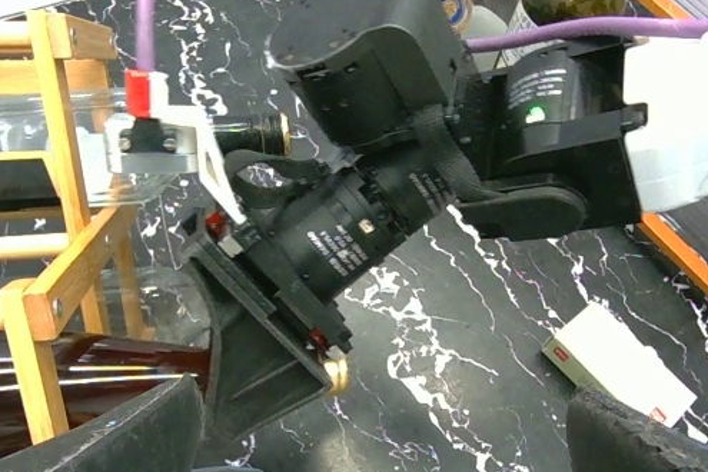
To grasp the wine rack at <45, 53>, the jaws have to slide left.
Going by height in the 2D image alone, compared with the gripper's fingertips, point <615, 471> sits lower.
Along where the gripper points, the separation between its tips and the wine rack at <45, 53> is 0.206 meters.
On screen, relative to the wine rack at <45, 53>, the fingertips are lower.
